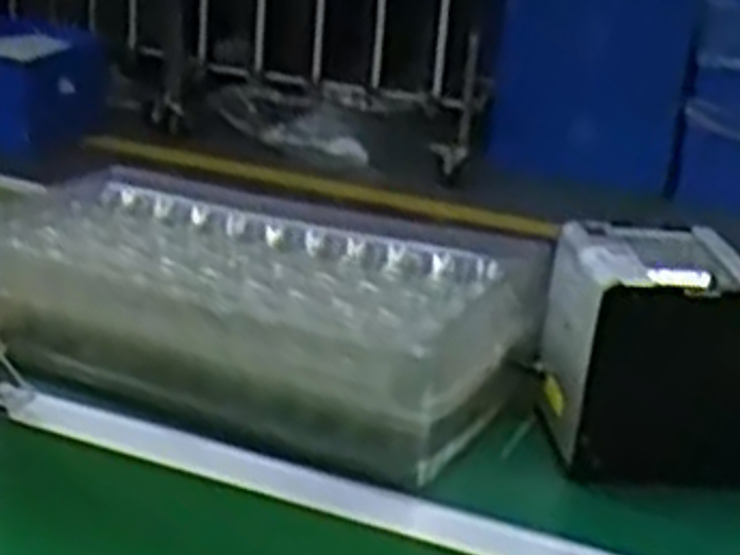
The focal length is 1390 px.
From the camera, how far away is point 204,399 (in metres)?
0.98

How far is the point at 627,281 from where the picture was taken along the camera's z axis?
91.9cm

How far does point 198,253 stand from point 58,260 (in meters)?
0.13

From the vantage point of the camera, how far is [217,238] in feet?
3.74

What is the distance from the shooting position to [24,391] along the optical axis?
1.00 m

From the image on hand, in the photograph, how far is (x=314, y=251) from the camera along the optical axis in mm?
1121

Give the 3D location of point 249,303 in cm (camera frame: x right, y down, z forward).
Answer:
(-8.6, 1.8, 99.4)

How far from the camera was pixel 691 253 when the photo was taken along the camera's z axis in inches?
39.24

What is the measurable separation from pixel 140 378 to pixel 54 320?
0.263ft

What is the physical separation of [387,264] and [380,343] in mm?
170

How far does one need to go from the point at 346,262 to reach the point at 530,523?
26.3cm

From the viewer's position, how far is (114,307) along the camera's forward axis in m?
1.02

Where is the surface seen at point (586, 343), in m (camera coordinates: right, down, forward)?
(0.143, 0.044, 0.933)

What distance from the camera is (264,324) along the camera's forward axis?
96.6cm

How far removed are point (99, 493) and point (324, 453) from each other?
0.16m

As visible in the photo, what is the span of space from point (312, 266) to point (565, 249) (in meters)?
0.21

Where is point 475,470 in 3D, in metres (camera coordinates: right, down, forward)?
(0.072, 0.134, 0.965)

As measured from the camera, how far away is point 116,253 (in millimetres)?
1077
